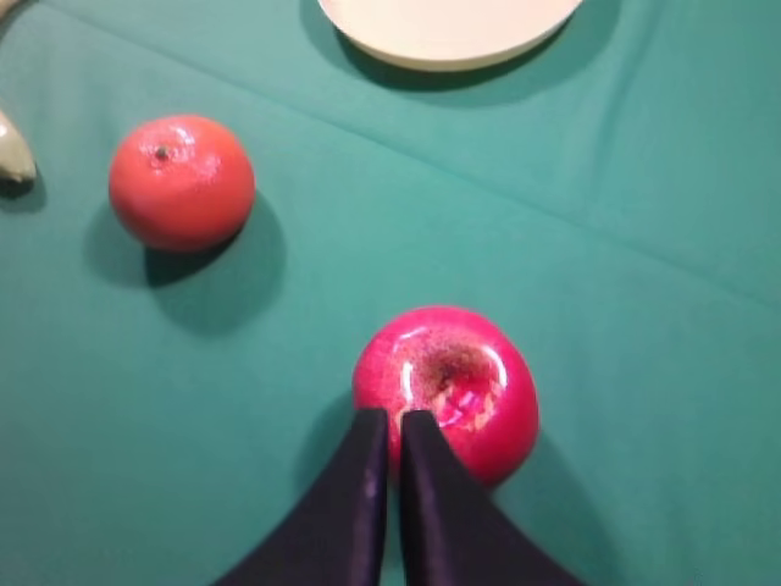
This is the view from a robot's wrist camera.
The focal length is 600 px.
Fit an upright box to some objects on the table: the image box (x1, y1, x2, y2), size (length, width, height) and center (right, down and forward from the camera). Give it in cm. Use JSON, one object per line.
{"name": "red tomato", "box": [110, 115, 255, 251], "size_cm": [6.8, 5.7, 6.0], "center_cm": [-10.6, -5.2, 32.5]}

